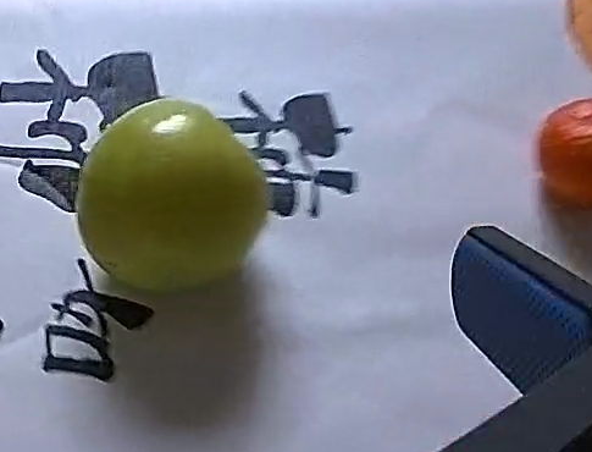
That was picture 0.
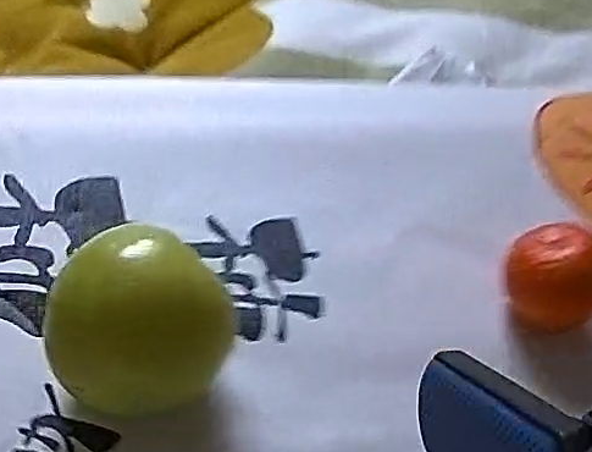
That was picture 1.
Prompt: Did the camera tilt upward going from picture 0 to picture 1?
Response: yes

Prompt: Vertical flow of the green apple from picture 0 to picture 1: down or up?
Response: down

